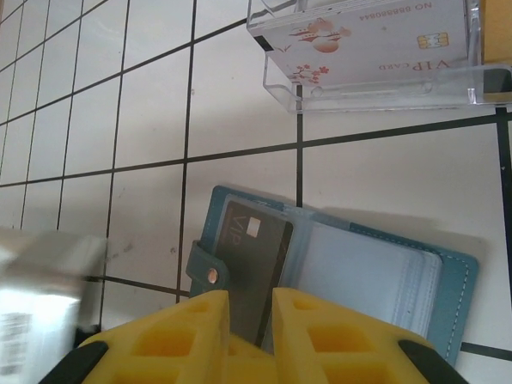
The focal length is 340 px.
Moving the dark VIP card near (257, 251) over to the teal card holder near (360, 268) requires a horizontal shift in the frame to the right.
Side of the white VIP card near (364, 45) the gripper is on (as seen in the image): left
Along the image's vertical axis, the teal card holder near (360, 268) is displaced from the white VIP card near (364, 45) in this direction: down.
